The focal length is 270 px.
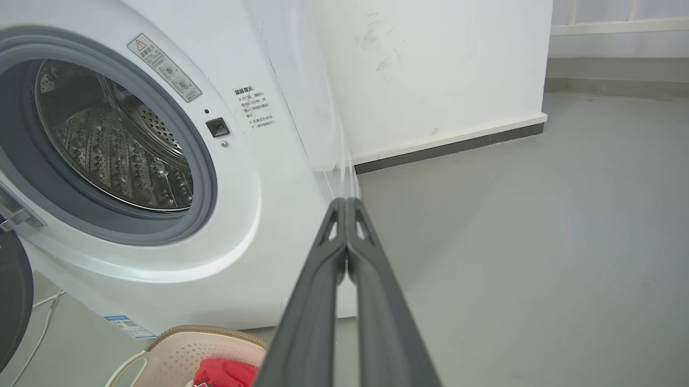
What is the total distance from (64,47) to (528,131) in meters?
1.182

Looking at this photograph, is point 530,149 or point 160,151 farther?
point 530,149

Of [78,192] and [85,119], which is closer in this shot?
[78,192]

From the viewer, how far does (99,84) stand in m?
0.609

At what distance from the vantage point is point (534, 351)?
0.450 metres

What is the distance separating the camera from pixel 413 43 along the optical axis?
804 millimetres

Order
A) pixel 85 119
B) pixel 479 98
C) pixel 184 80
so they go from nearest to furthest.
1. pixel 184 80
2. pixel 85 119
3. pixel 479 98

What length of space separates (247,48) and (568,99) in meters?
1.334

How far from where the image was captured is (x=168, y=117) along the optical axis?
1.067ft

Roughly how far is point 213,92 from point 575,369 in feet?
2.220

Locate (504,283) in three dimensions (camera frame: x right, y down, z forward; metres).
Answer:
(0.346, 0.199, 0.564)

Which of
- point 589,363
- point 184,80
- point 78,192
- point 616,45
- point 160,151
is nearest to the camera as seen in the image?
point 184,80

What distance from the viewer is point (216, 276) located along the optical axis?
18.95 inches

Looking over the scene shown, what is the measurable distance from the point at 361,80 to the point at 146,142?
26.55 inches

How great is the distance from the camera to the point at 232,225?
1.431ft

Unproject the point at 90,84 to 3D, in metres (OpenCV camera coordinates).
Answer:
(-0.571, -0.242, 0.578)

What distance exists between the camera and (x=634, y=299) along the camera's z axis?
0.464 metres

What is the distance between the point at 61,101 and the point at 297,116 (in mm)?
508

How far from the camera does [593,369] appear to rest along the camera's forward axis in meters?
0.405

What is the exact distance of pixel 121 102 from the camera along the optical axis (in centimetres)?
69.9

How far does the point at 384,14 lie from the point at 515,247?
723 mm

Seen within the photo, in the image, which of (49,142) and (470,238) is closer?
(49,142)

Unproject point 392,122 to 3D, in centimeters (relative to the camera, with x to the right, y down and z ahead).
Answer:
(17.6, -24.4, 94.7)
